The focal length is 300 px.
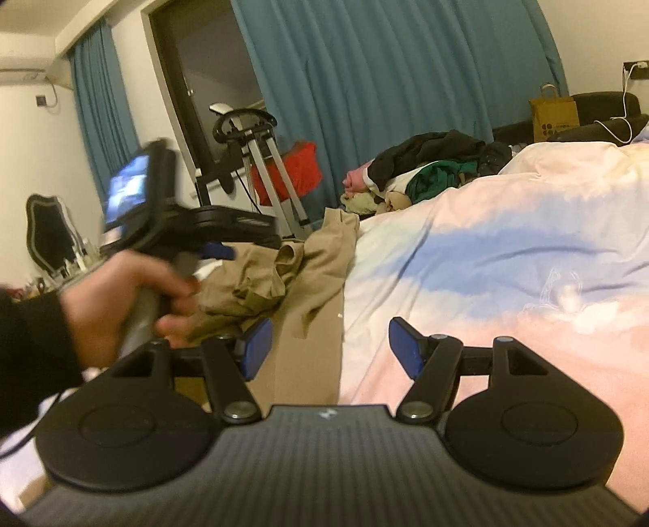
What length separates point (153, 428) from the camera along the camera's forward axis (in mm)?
43

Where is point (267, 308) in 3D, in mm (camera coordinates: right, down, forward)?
(-80, 74, 378)

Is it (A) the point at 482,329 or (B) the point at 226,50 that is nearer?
(A) the point at 482,329

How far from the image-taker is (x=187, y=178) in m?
1.742

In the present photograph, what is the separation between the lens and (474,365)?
0.273 ft

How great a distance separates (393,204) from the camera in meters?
1.148

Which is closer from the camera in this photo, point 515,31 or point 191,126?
point 515,31

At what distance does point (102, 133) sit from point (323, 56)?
156.9 cm

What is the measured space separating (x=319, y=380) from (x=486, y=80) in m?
1.722

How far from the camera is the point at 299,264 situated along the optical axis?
419 millimetres

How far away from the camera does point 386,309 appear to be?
1.051ft

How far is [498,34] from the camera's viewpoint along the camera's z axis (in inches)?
45.87

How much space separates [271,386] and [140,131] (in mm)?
2056

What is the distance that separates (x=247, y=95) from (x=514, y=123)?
1.608 metres

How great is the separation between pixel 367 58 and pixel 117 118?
1634mm

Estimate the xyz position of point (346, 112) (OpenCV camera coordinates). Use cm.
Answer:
(8.5, -73.0, 144.7)

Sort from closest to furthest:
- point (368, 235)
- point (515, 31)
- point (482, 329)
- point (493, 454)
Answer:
1. point (493, 454)
2. point (482, 329)
3. point (368, 235)
4. point (515, 31)

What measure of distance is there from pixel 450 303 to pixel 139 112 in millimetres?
2144

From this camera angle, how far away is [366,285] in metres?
0.384

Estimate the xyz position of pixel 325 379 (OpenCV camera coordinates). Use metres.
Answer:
(-0.004, 0.110, 0.242)

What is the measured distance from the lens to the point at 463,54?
1233 mm

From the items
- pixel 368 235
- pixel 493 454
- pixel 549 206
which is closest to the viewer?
pixel 493 454

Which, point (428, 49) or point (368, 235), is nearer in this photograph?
point (368, 235)
